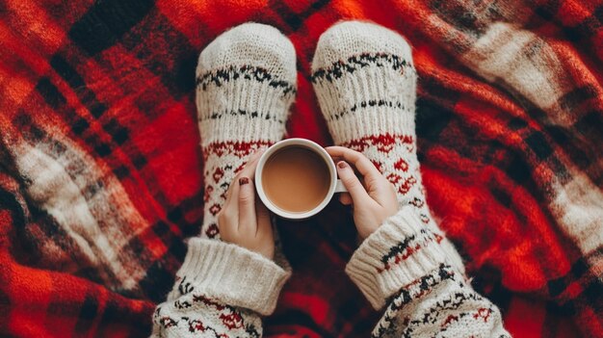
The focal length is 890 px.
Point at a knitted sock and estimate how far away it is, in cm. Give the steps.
Location: (374, 106)
Endpoints: (339, 23), (460, 272)
Span in pixels = sqrt((460 - 339)^2 + (272 - 23)^2) = 277 px
Real span: about 31.4 cm
Distance from the camera = focal length * real span / span in pixels = 890 * 31.4 / 277 = 100.9 cm
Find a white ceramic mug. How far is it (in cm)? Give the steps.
Location: (317, 151)
Endpoints: (255, 174), (340, 180)
Span in pixels = sqrt((340 - 255)^2 + (180 - 174)^2) = 85 px
Real span: about 8.6 cm
Distance from the camera = focal length * real span / span in pixels = 890 * 8.6 / 85 = 90.0 cm
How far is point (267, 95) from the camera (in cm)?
102.4
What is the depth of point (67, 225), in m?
0.992
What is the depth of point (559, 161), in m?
1.016
